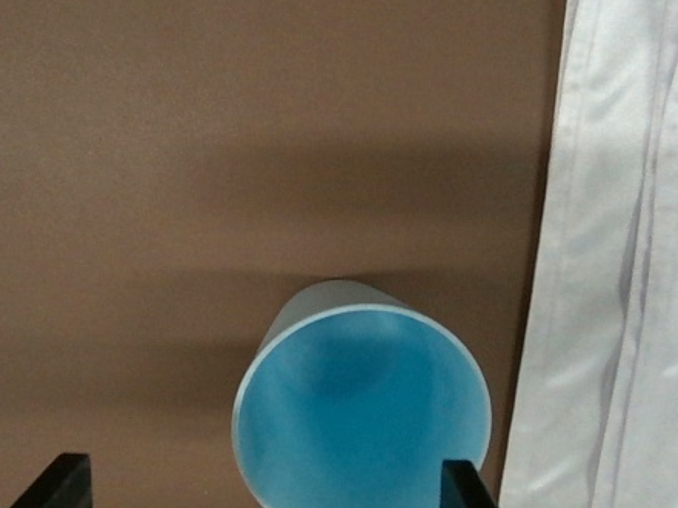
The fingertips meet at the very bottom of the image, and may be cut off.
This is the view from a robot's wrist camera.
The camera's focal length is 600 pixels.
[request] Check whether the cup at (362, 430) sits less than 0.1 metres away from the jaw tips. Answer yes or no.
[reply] Yes
